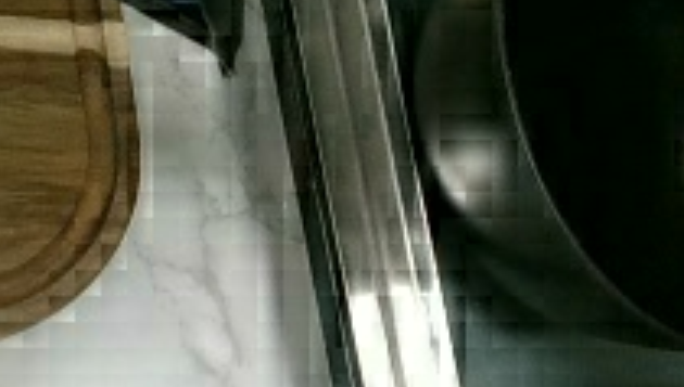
> How far is the surface at x=105, y=382 from where the picture was taken, in centimeters? Number only.
28.0
> What's the camera's distance to the surface at x=4, y=287, in centimeters? Number only.
25.6
> What distance is there between the surface at x=4, y=287 and the surface at x=574, y=24, in centimeters? Number only.
22.3
> Who's farther from the camera here, the surface at x=574, y=24 or the surface at x=193, y=180?
surface at x=574, y=24
> what depth is the surface at x=395, y=108 at
Answer in centimeters. Number only.
30.6
> In this picture, how far from the camera is the surface at x=366, y=63, in centimeters? Number only.
30.6
